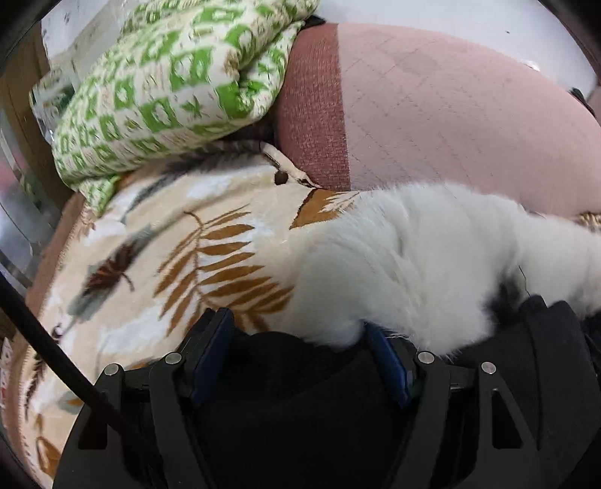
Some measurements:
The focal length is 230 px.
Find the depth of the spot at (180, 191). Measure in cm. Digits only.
25.9
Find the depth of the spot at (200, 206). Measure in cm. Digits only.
24.7
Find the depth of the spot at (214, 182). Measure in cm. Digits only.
26.5
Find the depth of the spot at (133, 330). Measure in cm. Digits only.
16.8
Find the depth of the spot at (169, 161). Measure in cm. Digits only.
28.0
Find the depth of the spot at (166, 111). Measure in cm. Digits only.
16.1
